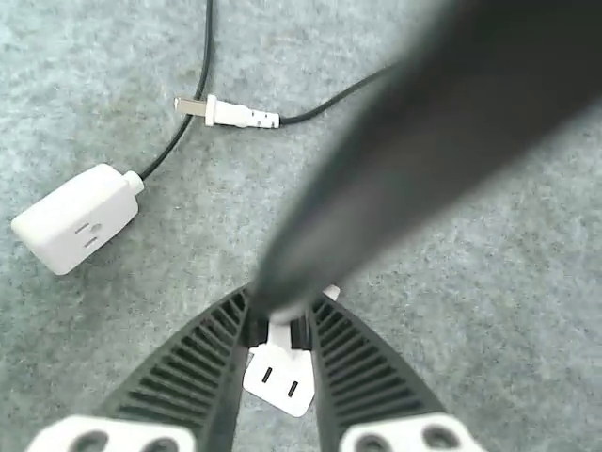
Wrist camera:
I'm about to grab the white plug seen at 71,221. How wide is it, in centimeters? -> ~3.3 centimeters.
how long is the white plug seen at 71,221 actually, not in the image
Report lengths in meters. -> ~0.056 meters.
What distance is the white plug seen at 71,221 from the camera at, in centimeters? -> ~18.6 centimeters.
